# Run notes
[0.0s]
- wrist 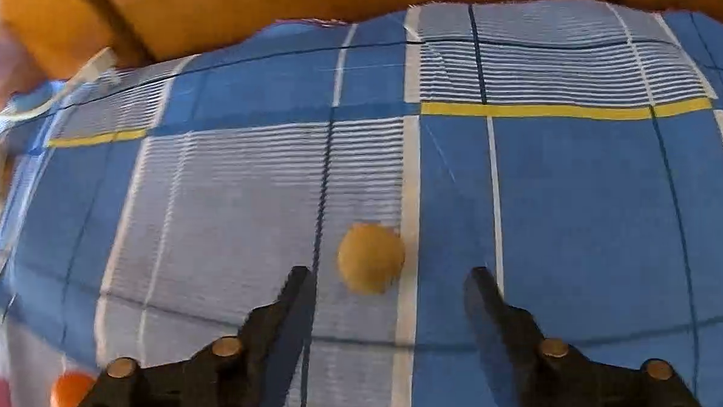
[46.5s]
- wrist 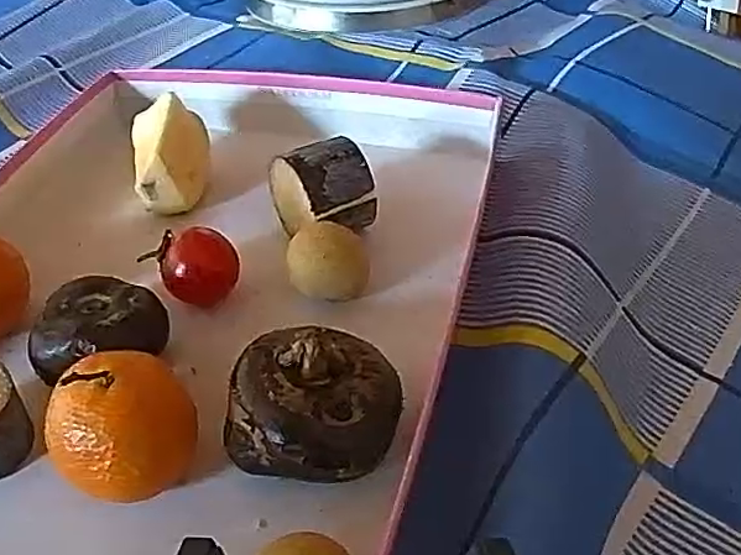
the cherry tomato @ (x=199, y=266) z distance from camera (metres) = 0.243
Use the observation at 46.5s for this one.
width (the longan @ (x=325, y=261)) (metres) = 0.027
